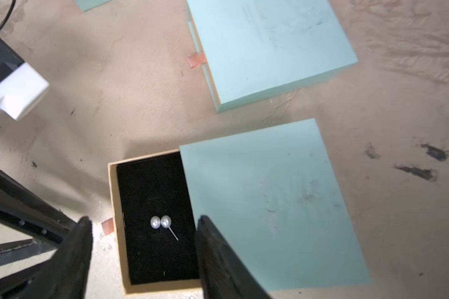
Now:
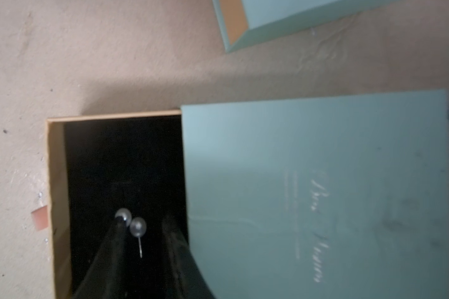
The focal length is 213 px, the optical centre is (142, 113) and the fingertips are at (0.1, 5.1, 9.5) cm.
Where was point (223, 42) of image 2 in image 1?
[215, 107]
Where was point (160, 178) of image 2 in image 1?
[175, 192]
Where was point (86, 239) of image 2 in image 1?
[135, 238]
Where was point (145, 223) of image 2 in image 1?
[170, 219]
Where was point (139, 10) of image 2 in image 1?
[164, 88]
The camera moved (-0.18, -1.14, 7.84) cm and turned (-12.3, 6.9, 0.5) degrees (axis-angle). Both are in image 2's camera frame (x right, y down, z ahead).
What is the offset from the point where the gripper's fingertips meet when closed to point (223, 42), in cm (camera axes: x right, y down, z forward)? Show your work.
In image 1: (215, 107)
Lens distortion: small
Without the rotation = (215, 107) rotated by (12.3, -6.9, -0.5) degrees = (189, 61)
Parallax in x = 189 - 223 = -34 px
Pixels from centre = 189 - 142 = 47 px
Depth = (focal length · move right - pixels from centre · move ahead) / parallax = (213 · (-0.18) - 47 · 7.84) / (-34) = (-38.34 - 368.48) / (-34) = -406.82 / (-34) = 12.0 cm
Right of the camera ≈ 4.5 cm
Down from the camera ≈ -3.7 cm
From the fingertips = (right, down, depth) - fingertips = (4.5, -3.7, 12.0) - (0.1, 5.1, 9.5) = (4.4, -8.8, 2.5) cm
Between the fingers? no
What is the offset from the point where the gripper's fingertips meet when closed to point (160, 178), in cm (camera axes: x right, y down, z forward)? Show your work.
In image 1: (175, 192)
Lens distortion: small, but non-square pixels can throw off triangulation
Depth ≈ 10.7 cm
Right of the camera ≈ 0.9 cm
Down from the camera ≈ 3.1 cm
From the fingertips = (right, down, depth) - fingertips = (0.9, 3.1, 10.7) - (0.1, 5.1, 9.5) = (0.8, -2.0, 1.2) cm
Between the fingers? no
